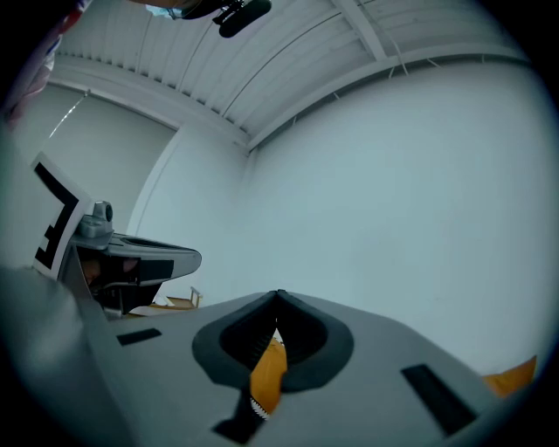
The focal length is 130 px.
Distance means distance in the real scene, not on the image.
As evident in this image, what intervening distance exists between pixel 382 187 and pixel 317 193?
0.391 metres

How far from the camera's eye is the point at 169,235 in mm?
1039

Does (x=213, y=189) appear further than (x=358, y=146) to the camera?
Yes

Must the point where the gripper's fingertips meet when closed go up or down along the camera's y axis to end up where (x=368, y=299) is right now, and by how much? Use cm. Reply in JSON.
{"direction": "down", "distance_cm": 27.5}

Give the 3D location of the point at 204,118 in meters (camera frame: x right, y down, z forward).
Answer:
(-0.959, -1.356, 1.279)

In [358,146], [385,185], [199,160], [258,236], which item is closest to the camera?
[385,185]

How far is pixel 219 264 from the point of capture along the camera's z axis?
134.0 centimetres

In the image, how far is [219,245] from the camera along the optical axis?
4.513ft

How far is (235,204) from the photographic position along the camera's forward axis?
1570 millimetres

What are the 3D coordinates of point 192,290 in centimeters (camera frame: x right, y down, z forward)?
(-82.5, 62.5, 103.7)

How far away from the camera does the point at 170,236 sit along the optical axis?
1.051 m

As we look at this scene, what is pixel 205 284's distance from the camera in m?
1.197

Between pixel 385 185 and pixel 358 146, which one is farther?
pixel 358 146

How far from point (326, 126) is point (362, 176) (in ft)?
2.257

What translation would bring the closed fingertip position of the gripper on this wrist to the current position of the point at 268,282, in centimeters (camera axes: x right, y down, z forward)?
(-7.3, 35.9, 78.0)

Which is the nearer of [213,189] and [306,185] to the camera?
[306,185]

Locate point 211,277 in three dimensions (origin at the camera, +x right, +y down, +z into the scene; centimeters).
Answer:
(-72.2, 56.2, 125.5)

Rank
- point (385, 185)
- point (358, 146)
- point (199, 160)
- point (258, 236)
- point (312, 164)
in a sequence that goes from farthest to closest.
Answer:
point (199, 160), point (258, 236), point (312, 164), point (358, 146), point (385, 185)

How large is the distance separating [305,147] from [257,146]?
1011 millimetres

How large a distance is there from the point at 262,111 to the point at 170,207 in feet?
5.117

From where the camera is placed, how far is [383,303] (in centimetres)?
41.5

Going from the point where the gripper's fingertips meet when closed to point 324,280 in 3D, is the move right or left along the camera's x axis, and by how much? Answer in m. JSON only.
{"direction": "right", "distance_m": 0.237}

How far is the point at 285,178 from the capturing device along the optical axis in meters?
1.128

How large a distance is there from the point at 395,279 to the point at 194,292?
4.721 ft

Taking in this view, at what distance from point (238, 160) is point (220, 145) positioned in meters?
0.308

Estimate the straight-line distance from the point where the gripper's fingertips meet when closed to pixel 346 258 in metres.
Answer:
0.601

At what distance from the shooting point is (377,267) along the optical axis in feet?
1.583
